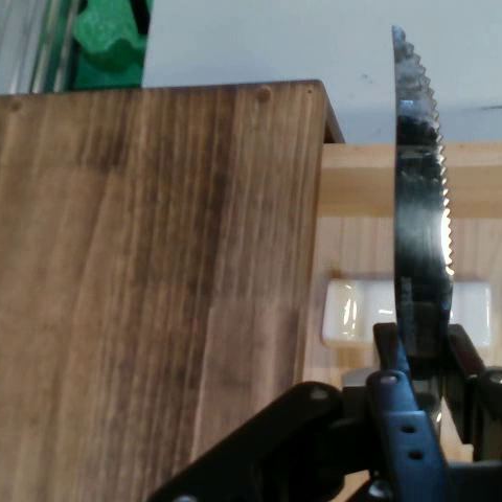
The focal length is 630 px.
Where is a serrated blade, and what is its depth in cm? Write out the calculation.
Position in the image: (423, 255)
Endpoints: (395, 218), (449, 218)
Apparent span = 449 - 395 = 54 px
Actual span ≈ 1.4 cm
Distance from the camera = focal length * actual span / apparent span = 630 * 1.4 / 54 = 16.3 cm
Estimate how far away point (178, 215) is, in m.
0.351
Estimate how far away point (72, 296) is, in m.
0.355
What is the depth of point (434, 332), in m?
0.170
